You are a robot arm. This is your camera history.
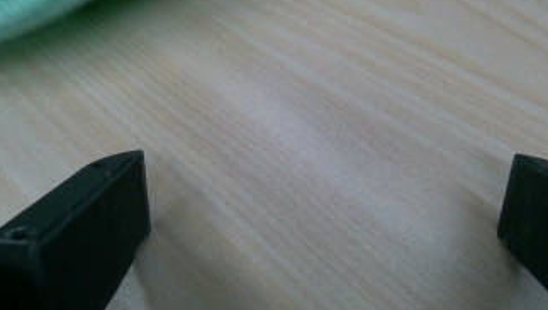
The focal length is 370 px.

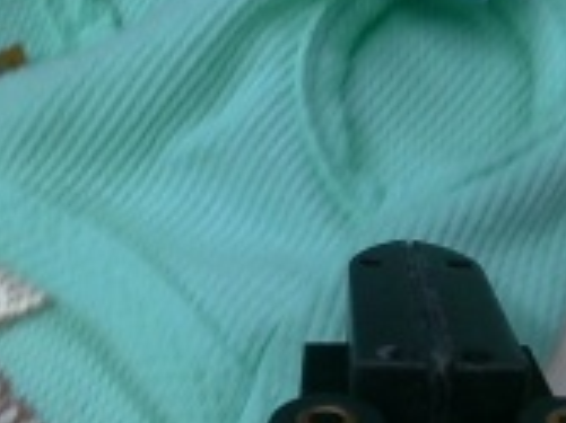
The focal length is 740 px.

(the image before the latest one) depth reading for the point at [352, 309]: 9 centimetres
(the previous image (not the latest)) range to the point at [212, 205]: 10 centimetres
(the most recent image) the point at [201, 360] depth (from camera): 10 centimetres
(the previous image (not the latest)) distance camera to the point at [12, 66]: 12 centimetres
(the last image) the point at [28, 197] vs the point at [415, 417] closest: the point at [415, 417]
